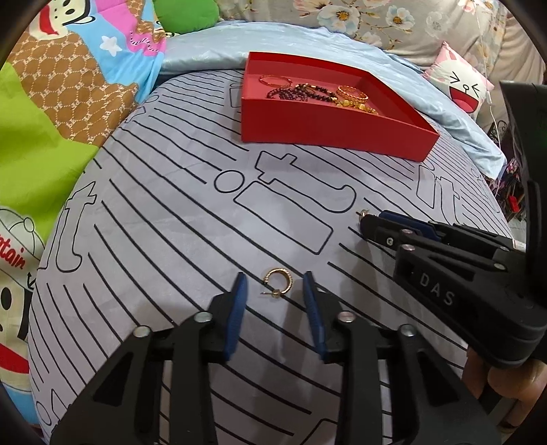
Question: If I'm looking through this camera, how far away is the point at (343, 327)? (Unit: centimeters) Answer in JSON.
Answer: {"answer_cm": 7.1}

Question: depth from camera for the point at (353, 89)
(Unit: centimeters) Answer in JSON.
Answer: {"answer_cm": 33.0}

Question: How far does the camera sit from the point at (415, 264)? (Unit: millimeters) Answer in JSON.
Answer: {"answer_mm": 73}

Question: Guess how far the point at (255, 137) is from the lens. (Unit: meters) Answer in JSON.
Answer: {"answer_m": 0.194}

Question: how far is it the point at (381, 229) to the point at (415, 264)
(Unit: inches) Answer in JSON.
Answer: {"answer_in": 2.4}

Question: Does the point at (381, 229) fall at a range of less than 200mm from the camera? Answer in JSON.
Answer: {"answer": true}

